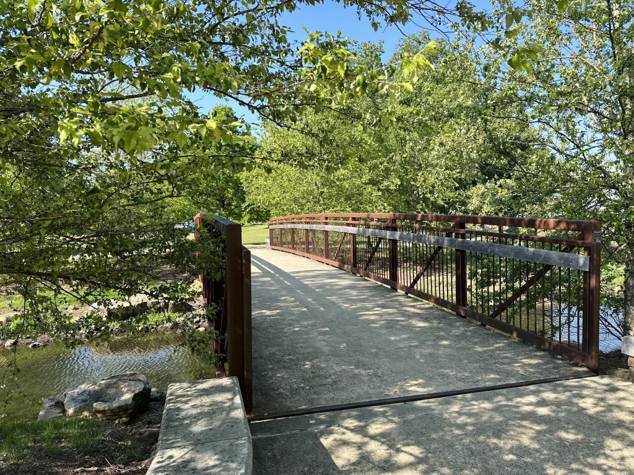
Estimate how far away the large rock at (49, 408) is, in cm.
548.8
